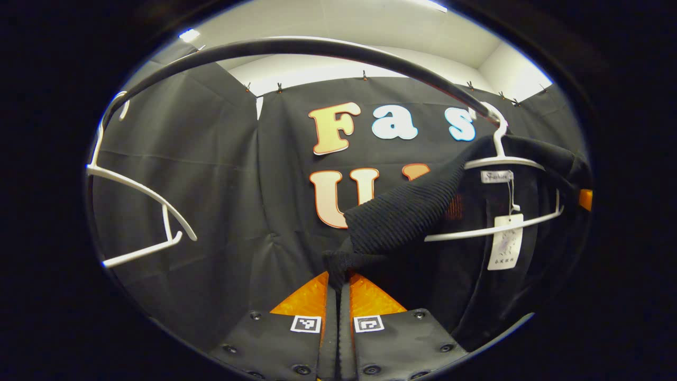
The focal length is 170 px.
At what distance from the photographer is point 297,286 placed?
776mm

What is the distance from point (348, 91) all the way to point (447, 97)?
63.6 cm

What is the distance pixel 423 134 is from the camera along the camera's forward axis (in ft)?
2.464

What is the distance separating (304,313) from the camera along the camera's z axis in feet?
0.213

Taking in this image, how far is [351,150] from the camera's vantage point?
32.29 inches

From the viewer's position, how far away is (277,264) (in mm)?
768

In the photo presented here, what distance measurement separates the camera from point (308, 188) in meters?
0.853

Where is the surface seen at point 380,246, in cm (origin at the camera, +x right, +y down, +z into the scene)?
(3.1, 4.7, 12.0)

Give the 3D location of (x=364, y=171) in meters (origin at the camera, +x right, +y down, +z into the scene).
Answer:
(0.116, -0.107, 0.784)

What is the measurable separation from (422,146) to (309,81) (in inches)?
36.46

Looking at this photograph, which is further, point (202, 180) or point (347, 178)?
point (347, 178)

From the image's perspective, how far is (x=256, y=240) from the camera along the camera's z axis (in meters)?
0.735

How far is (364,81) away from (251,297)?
1.536 meters

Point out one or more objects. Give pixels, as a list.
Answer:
- black knit garment [407, 216]

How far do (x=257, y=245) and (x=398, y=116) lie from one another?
1061 millimetres

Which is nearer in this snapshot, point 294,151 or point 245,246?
point 245,246

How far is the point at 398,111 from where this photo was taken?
794 mm
